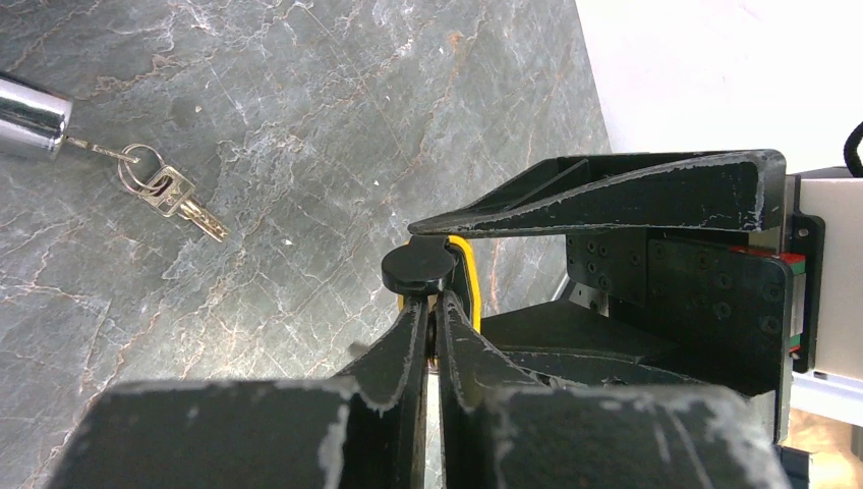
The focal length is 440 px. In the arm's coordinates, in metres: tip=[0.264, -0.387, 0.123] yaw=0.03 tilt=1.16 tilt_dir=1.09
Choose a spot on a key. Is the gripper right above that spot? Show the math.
Key: pixel (172, 201)
Spot straight below the gripper: (267, 290)
Offset right in the picture ≈ -0.046 m
Offset up in the picture ≈ 0.040 m
Picture right, in the arm's axes = (cos(yaw), sin(yaw)) = (cos(0.03), sin(0.03)) = (1.000, 0.030)
Picture up, in the arm's axes = (-sin(yaw), cos(yaw)) = (-0.030, 1.000)
Move = offset right × picture right + offset up × picture up = -0.046 × (1.000, 0.030) + 0.040 × (-0.030, 1.000) = (-0.047, 0.039) m
Goal = tip + move = (0.264, -0.387) + (-0.047, 0.039) = (0.217, -0.348) m
Distance to move = √((-0.047)² + 0.039²) = 0.061 m
Lined up (within 0.02 m)? 0.061 ≥ 0.02, so no
